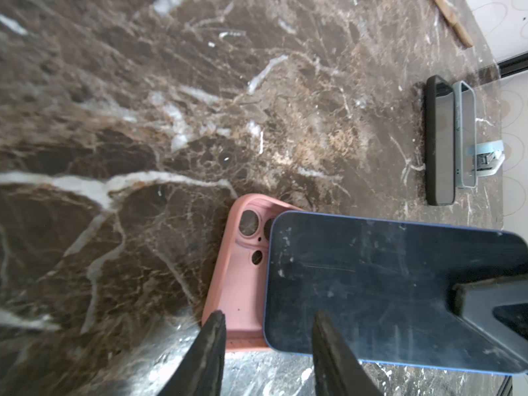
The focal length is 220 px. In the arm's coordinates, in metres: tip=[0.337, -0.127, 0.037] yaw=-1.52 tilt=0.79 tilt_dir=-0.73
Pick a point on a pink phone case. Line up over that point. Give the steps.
Pink phone case: at (239, 279)
Spot straight below the gripper: (235, 304)
Error right in the picture: about 0.002 m
Error up in the picture: about 0.011 m
Picture right, in the arm's axes = (cos(yaw), sin(yaw)) = (cos(-1.52), sin(-1.52)) = (0.051, -0.999)
Picture up, in the arm's axes = (-sin(yaw), cos(yaw)) = (0.999, 0.051)
Move = error right * picture right + error up * picture up = 0.002 * (0.051, -0.999) + 0.011 * (0.999, 0.051) = (0.011, -0.001) m
New position = tip + move = (0.337, -0.127) + (0.011, -0.001) = (0.348, -0.128) m
Distance to move = sqrt(0.011^2 + (-0.001)^2) = 0.011 m
Lined up before moving (within 0.02 m)? 0.011 < 0.02, so yes
